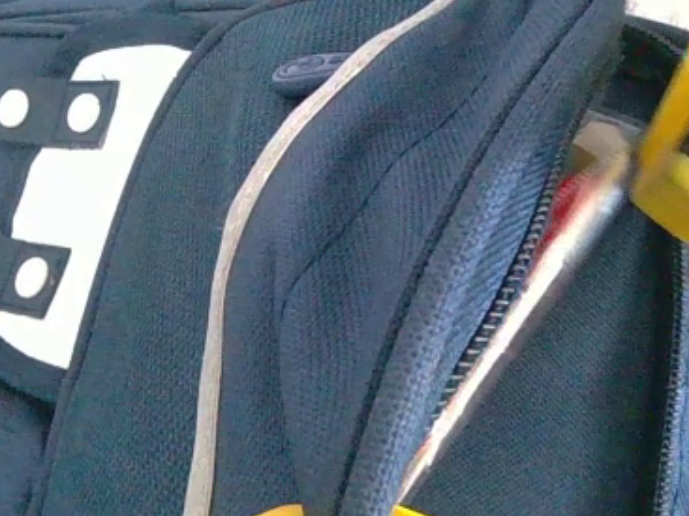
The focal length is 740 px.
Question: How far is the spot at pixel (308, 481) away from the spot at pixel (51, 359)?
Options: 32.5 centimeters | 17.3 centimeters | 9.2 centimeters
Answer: 17.3 centimeters

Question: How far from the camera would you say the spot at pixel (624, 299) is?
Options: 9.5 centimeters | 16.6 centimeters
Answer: 16.6 centimeters

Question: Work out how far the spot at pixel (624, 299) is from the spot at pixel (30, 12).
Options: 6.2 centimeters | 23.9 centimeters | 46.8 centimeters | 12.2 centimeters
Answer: 23.9 centimeters

